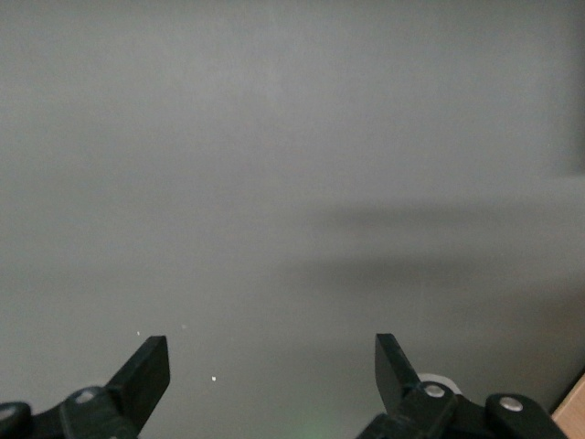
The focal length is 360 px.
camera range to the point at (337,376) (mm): 589
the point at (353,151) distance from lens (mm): 491
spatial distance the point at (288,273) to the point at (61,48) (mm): 449
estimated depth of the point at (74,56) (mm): 487
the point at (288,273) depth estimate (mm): 547
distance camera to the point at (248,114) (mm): 490
